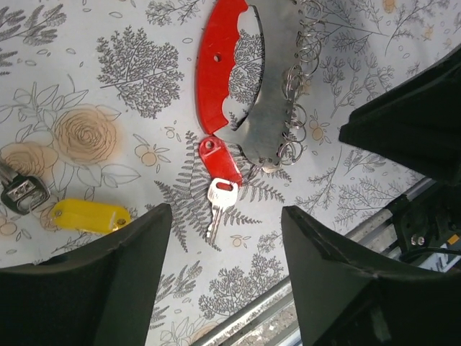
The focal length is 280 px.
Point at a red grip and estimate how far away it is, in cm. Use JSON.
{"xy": [217, 158], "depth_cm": 22.5}
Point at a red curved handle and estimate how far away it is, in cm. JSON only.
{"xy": [217, 63], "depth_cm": 21.8}
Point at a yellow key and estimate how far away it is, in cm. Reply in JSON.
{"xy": [88, 216], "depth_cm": 18.7}
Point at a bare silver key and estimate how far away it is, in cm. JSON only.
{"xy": [223, 198], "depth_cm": 22.9}
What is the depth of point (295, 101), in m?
0.25
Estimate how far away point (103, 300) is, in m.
0.07
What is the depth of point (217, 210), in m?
0.23
